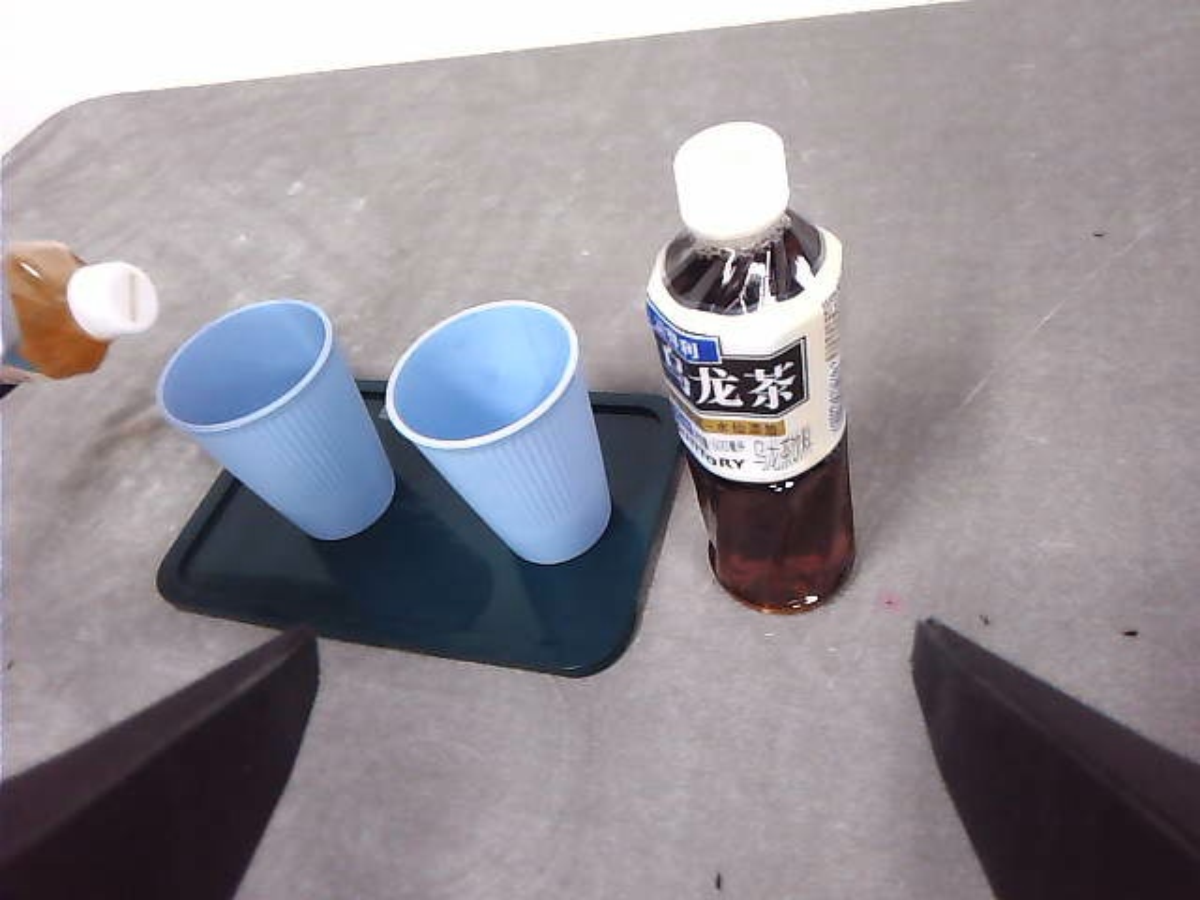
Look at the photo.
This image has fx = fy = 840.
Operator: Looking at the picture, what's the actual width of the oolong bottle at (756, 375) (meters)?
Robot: 0.055
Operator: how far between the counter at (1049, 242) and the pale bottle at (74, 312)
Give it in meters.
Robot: 0.493
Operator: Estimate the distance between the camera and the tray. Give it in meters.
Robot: 0.401
